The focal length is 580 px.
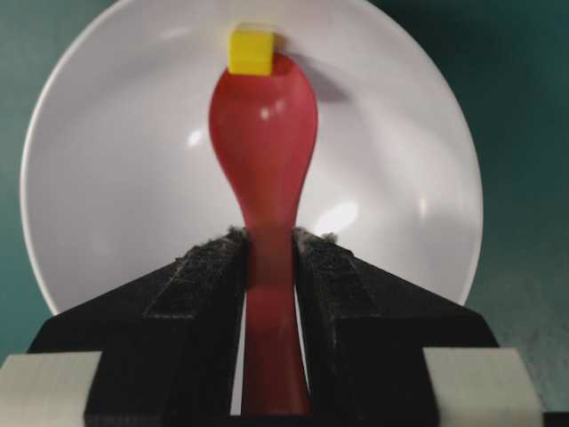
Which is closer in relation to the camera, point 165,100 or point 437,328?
point 437,328

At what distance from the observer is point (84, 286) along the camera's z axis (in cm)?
21.4

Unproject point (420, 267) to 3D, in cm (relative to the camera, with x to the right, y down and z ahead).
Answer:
(4.7, 1.5, 19.5)

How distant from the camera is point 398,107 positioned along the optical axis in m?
0.196

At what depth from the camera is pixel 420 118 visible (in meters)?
0.189

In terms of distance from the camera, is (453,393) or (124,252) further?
(124,252)

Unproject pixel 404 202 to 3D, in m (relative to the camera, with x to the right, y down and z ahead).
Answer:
(0.044, -0.007, 0.205)

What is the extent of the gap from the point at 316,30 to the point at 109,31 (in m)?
0.064

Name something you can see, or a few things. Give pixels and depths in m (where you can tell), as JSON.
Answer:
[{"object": "unmarked spoon", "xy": [264, 132]}, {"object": "bowl", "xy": [107, 178], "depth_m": 0.219}]

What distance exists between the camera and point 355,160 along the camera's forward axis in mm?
220

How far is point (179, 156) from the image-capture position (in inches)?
9.18

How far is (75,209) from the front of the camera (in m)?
0.211

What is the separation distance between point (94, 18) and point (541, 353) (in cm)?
23.7

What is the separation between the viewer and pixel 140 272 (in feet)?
0.753

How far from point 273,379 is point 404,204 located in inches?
3.33

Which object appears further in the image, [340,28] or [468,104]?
[468,104]

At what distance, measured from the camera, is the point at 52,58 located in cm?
25.1
